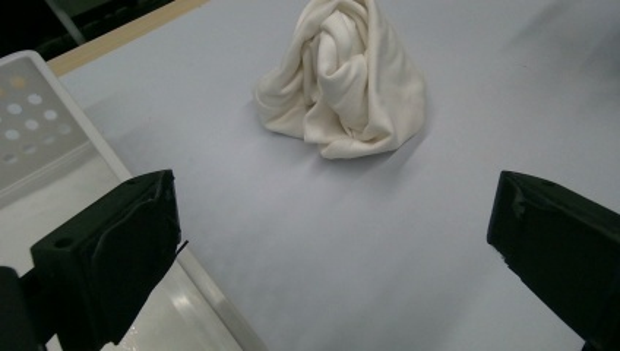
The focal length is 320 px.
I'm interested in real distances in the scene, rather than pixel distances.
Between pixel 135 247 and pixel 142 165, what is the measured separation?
0.217 meters

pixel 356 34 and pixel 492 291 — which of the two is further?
pixel 356 34

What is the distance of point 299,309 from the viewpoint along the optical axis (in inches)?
7.25

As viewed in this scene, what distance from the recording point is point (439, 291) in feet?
0.600

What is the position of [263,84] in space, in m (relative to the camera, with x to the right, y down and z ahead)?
(-0.035, -0.070, 0.243)

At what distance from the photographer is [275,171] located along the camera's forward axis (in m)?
0.245

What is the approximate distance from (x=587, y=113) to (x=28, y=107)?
439mm

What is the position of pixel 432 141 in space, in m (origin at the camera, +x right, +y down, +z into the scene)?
(0.095, -0.027, 0.248)

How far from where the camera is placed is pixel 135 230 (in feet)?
0.233

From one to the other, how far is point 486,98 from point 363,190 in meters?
0.143

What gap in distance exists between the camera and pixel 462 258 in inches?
7.59

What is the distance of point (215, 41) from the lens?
362mm

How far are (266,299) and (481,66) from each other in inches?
10.89

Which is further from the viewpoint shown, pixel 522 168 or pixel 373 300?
pixel 522 168

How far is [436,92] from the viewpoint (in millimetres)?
279

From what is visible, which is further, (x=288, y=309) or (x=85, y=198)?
(x=85, y=198)

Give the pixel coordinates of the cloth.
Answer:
(344,81)

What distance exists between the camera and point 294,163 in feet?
0.813
